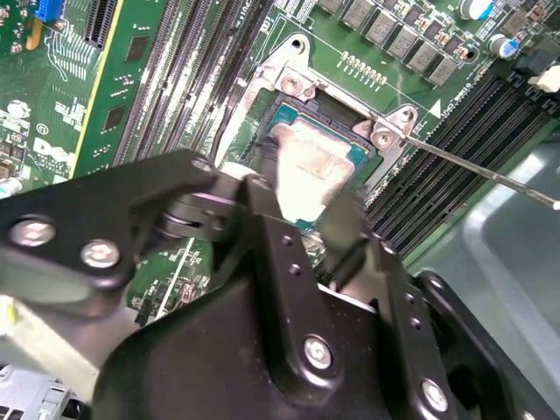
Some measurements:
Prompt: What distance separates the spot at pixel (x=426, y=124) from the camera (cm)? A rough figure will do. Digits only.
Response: 15

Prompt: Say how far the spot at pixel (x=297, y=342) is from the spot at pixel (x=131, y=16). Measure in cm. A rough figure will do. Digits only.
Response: 11

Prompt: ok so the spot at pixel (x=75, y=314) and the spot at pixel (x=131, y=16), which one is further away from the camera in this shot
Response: spot at pixel (x=131, y=16)

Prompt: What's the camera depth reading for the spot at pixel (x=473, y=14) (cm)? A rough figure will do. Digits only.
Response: 12

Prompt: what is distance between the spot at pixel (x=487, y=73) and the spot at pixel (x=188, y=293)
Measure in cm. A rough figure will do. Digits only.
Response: 19

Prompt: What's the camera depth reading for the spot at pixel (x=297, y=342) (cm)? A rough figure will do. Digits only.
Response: 6

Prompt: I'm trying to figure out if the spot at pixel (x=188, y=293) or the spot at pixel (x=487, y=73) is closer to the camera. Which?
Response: spot at pixel (x=487, y=73)

